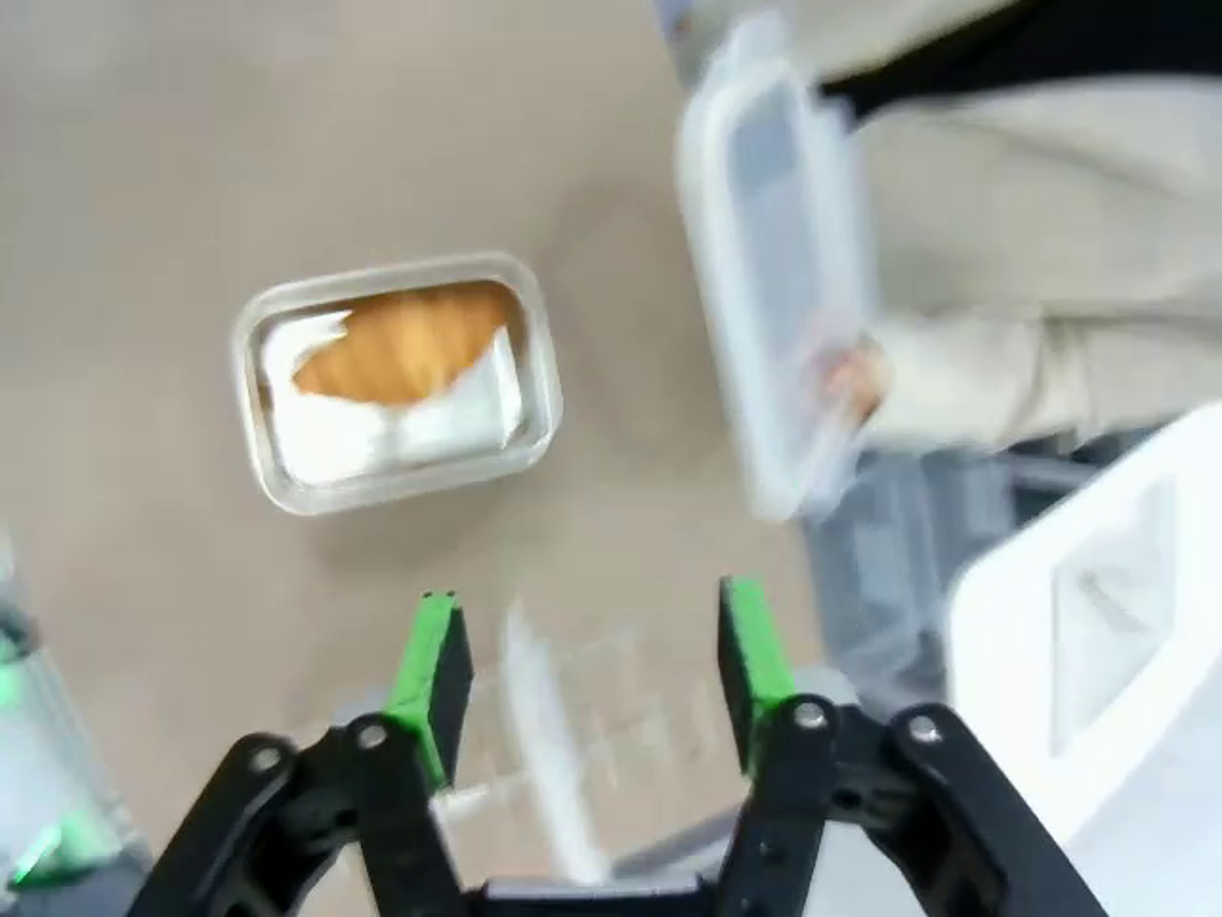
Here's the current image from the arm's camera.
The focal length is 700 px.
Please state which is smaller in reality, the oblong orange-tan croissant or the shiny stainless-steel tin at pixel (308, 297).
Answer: the oblong orange-tan croissant
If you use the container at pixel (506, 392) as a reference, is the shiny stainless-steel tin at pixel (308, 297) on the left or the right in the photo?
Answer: left
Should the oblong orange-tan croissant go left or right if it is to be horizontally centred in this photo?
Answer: right
